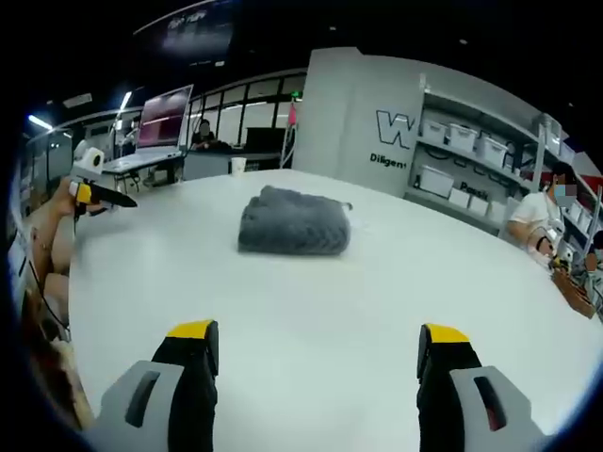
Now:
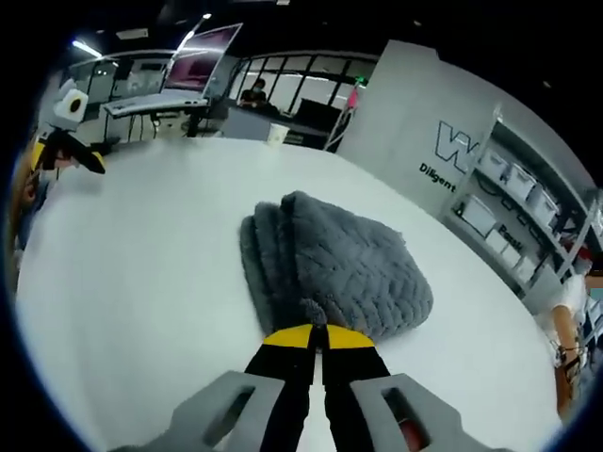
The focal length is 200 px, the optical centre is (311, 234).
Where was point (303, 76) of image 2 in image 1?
[243, 106]
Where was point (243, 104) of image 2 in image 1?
[196, 147]
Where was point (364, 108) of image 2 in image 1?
[305, 120]
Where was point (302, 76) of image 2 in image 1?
[242, 106]
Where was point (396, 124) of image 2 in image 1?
[337, 126]
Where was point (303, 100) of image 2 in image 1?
[249, 129]
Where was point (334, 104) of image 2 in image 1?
[277, 125]
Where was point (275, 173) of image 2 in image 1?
[246, 193]
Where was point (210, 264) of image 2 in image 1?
[227, 241]
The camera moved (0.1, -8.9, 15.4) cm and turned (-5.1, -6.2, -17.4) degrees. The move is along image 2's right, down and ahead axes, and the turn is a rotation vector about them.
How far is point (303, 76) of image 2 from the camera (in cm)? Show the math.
In image 1: (243, 106)
Lens distortion: too large to triangulate
Depth by eye ≈ 346.8 cm
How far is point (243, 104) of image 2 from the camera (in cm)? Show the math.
In image 1: (196, 147)
Lens distortion: too large to triangulate
Depth by eye ≈ 240.7 cm
